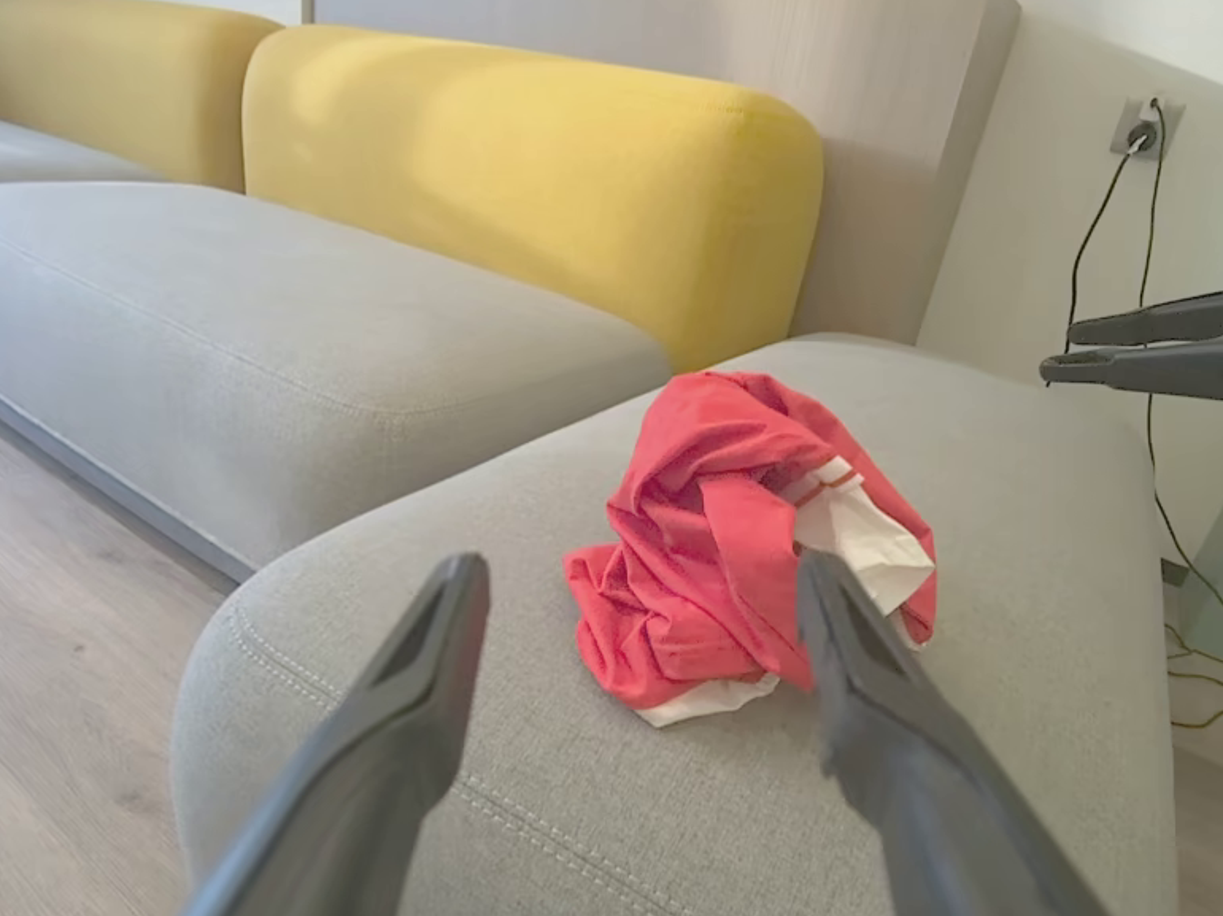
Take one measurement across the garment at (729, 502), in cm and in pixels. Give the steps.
True span: about 15.6 cm
Endpoints: (694, 375), (779, 679)
Apparent span = sqrt((779 - 694)^2 + (679 - 375)^2) = 316 px
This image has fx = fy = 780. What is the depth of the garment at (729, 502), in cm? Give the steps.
Depth = focal length * true span / apparent span = 780 * 15.6 / 316 = 38.5 cm
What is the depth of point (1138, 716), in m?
0.461
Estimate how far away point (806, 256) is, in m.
1.236
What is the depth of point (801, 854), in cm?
32.8
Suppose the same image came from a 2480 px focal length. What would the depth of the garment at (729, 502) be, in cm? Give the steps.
Depth = focal length * true span / apparent span = 2480 * 15.6 / 316 = 122.4 cm
